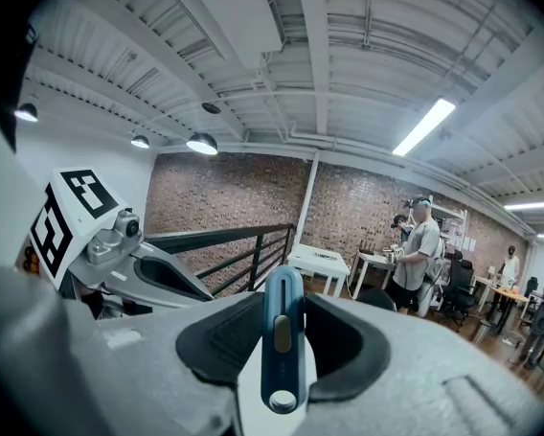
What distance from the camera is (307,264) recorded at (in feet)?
4.098

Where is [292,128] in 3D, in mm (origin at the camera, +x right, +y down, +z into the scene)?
(344, -1597, 2347)

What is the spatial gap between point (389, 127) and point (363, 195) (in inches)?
51.43

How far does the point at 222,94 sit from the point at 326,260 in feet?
9.569

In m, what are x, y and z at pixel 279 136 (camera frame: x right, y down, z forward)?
(0.136, -1.823, 3.007)

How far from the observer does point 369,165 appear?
2409mm

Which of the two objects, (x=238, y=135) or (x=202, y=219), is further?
(x=202, y=219)

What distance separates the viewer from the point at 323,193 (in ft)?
8.717

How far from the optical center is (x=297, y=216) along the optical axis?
2.802 meters

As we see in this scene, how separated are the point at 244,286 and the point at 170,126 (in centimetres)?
401.3

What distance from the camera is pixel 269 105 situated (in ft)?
6.530

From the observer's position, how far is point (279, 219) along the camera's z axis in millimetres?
2908

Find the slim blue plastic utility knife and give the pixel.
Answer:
[283,344]

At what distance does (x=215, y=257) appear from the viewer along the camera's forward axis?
3328 mm

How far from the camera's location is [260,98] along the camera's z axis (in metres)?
1.990

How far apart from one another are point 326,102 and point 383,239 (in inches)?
100.30

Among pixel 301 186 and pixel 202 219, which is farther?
pixel 202 219

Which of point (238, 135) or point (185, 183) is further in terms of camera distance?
point (185, 183)
